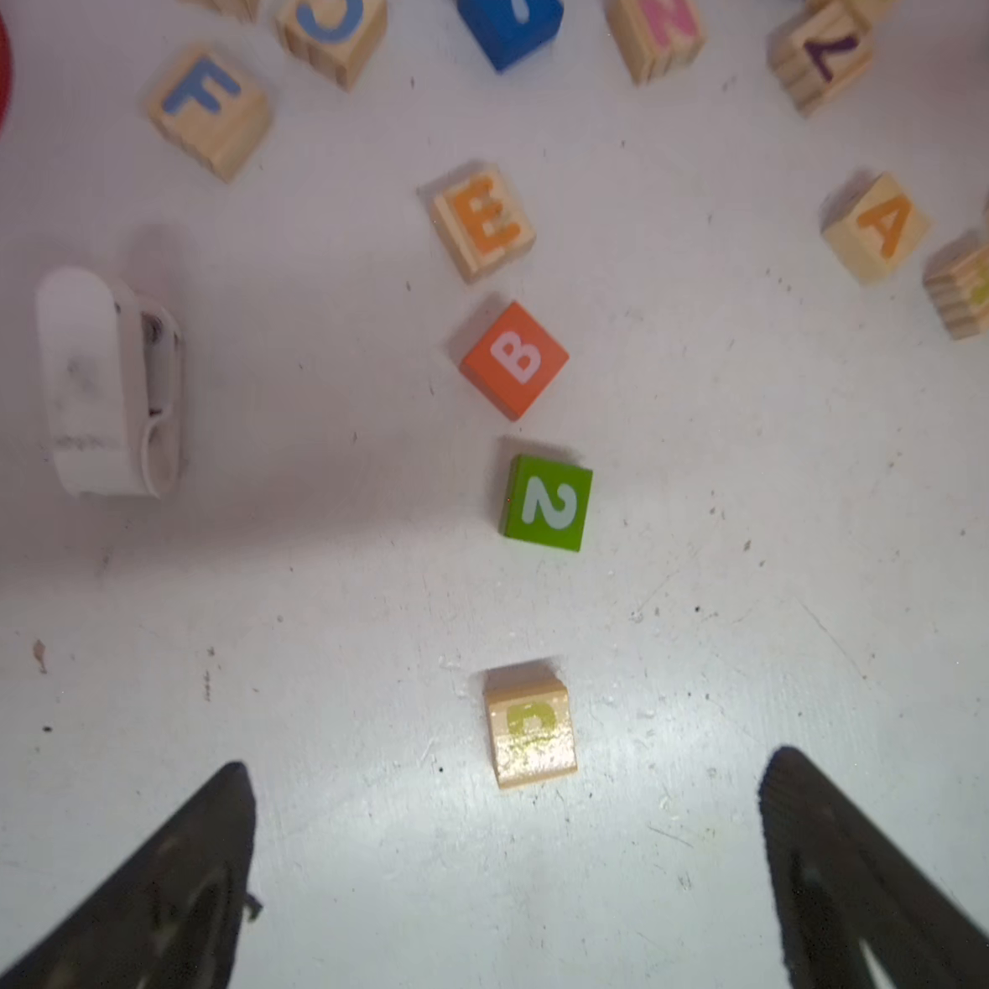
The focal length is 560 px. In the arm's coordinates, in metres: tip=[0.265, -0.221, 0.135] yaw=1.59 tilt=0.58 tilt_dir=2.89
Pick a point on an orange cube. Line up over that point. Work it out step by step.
Orange cube: at (513, 361)
Going straight down, the gripper lands at: (430, 650)
Error right in the picture: about 0.030 m
Error up in the picture: about 0.100 m
Picture right, in the arm's axes = (cos(yaw), sin(yaw)) = (cos(1.59), sin(1.59)) = (-0.019, 1.000)
Picture up, in the arm's axes = (-sin(yaw), cos(yaw)) = (-1.000, -0.019)
Move = error right * picture right + error up * picture up = 0.030 * (-0.019, 1.000) + 0.100 * (-1.000, -0.019) = (-0.101, 0.028) m
Goal = tip + move = (0.265, -0.221) + (-0.101, 0.028) = (0.164, -0.193) m
Distance to move = sqrt((-0.101)^2 + 0.028^2) = 0.105 m
Lined up before moving (within 0.02 m)? 0.105 >= 0.02, so no
